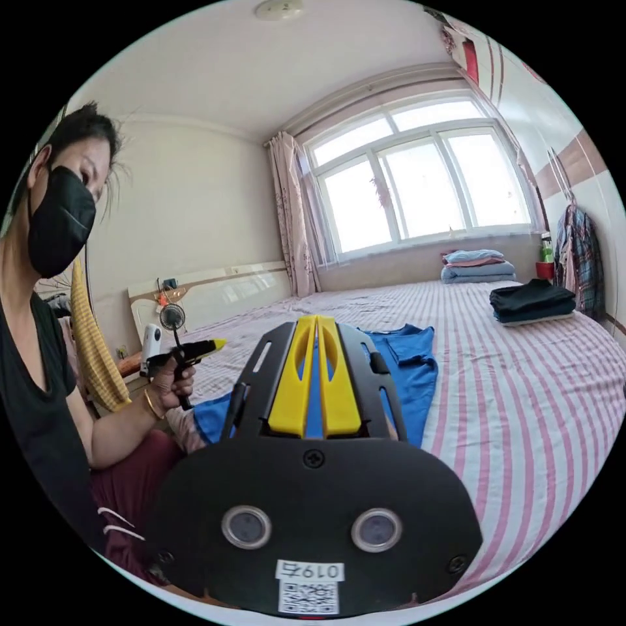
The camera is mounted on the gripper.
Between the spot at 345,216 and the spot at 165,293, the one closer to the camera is the spot at 165,293.
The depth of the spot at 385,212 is 2.08 m.
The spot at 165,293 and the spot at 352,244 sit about 2.40 m from each other.
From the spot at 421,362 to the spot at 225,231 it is 2.42 m.
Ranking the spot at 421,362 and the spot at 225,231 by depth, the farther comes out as the spot at 225,231.
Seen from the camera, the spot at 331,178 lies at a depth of 2.42 m.
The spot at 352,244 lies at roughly 2.47 m from the camera.
